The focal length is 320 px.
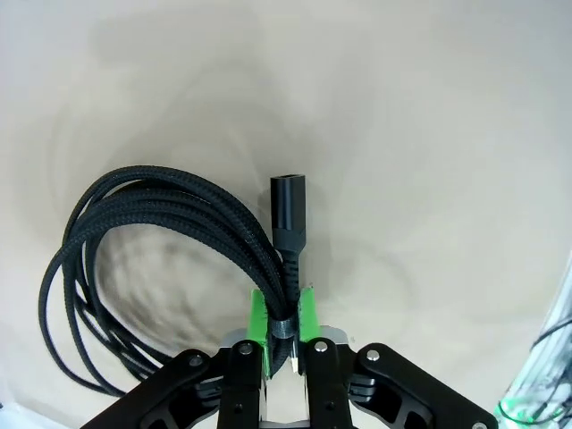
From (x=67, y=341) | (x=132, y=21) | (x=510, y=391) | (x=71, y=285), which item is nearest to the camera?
(x=132, y=21)

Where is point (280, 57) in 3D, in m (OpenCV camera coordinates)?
(-0.002, -0.070, 0.127)

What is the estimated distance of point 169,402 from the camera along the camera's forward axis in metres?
0.080

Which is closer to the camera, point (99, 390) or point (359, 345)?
point (359, 345)

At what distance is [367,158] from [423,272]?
6.8 centimetres

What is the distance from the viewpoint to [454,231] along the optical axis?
0.493 feet

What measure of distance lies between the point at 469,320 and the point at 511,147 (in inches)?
4.13

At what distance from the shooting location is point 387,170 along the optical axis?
142mm

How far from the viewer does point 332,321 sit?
0.568ft

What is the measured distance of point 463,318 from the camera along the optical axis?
0.169 metres

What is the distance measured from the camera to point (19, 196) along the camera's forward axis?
15.9cm

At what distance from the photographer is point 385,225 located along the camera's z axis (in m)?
0.152

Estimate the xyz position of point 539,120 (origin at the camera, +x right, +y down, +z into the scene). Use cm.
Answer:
(13.2, -5.2, 12.5)

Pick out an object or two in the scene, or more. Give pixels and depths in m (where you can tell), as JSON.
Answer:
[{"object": "black plug", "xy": [290, 204], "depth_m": 0.133}, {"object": "held cable", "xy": [134, 211]}]

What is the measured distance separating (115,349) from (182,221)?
0.111 metres

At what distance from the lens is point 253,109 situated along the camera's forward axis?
0.446ft

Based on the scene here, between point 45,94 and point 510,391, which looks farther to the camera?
point 510,391

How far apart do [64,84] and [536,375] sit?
2.225 feet
